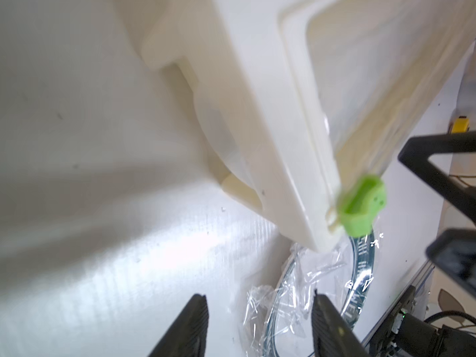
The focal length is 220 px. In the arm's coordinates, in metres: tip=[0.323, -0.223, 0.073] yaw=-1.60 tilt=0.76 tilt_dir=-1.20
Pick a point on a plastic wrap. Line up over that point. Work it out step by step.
Plastic wrap: pixel (276, 333)
Going straight down, the gripper lands at: (199, 252)
Gap right in the image ≈ 0.070 m
Gap up in the image ≈ -0.103 m
Image right, in the arm's axes = (cos(yaw), sin(yaw)) = (cos(-1.60), sin(-1.60)) = (-0.029, -1.000)
Image up, in the arm's axes = (-sin(yaw), cos(yaw)) = (1.000, -0.029)
Move = gap right × image right + gap up × image up = 0.070 × (-0.029, -1.000) + (-0.103) × (1.000, -0.029) = (-0.105, -0.067) m
Target = tip + move = (0.323, -0.223) + (-0.105, -0.067) = (0.218, -0.290) m
Distance to move = √((-0.105)² + (-0.067)²) = 0.125 m
Lined up already (within 0.02 m)? 0.125 ≥ 0.02, so no
